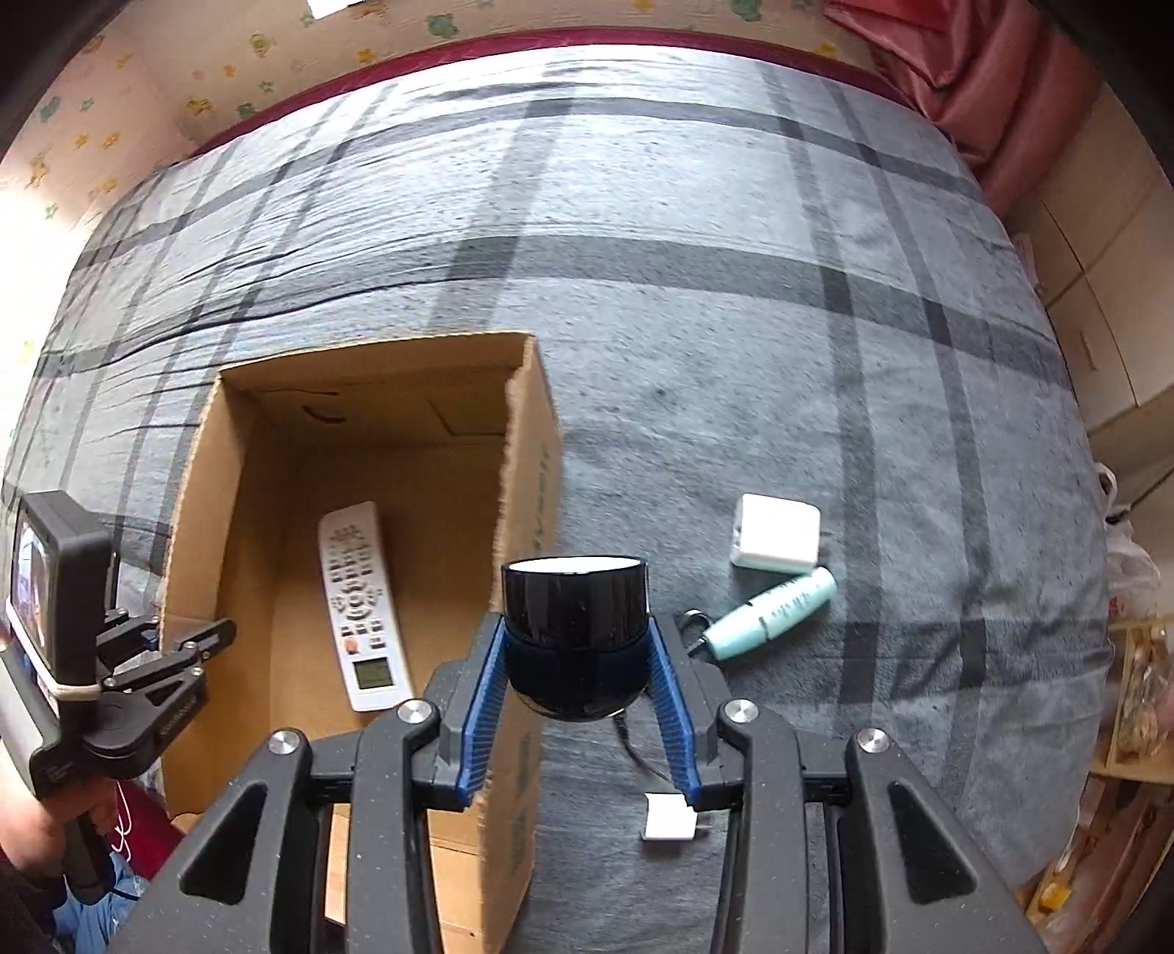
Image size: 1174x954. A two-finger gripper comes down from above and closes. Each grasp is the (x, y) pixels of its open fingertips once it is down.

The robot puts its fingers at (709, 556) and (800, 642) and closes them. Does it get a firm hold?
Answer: Yes

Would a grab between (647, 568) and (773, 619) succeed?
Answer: No

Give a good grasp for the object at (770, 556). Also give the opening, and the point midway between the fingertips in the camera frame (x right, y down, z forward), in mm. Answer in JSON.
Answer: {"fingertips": [[713, 567], [840, 605]], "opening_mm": 90, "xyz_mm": [123, 48, 255]}

